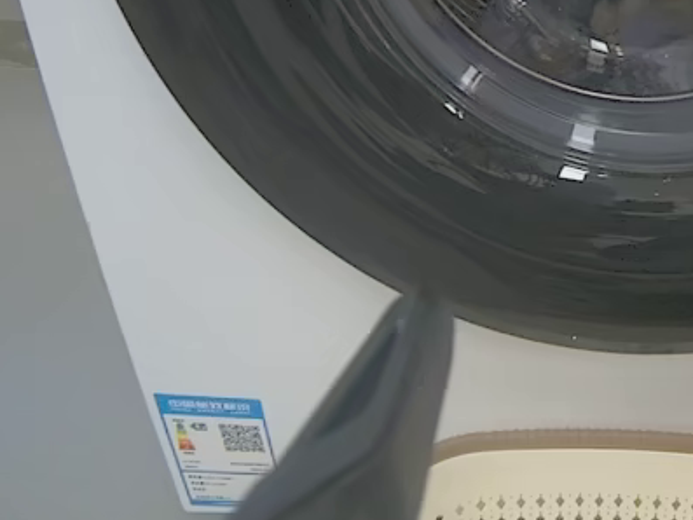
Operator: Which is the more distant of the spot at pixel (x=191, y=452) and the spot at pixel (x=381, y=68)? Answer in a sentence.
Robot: Of the two, the spot at pixel (x=191, y=452) and the spot at pixel (x=381, y=68), the farther is the spot at pixel (x=191, y=452).
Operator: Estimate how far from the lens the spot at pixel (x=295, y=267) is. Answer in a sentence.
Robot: The distance from the camera to the spot at pixel (x=295, y=267) is 0.480 m.
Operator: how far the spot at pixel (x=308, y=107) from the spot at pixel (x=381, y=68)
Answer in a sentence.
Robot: A string stretched from the spot at pixel (x=308, y=107) to the spot at pixel (x=381, y=68) would measure 0.037 m.
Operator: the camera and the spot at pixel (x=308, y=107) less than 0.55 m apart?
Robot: Yes.
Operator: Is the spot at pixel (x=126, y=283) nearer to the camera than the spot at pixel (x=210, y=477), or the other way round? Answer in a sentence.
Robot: Between the spot at pixel (x=210, y=477) and the spot at pixel (x=126, y=283), the one closer to the camera is the spot at pixel (x=126, y=283).
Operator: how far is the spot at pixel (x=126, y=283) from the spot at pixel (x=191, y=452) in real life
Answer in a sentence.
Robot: Measured in 3D, the distance from the spot at pixel (x=191, y=452) to the spot at pixel (x=126, y=283) is 0.133 m.
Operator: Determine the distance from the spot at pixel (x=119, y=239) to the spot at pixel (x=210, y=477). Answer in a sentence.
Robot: The vector from the spot at pixel (x=119, y=239) to the spot at pixel (x=210, y=477) has a length of 0.185 m.
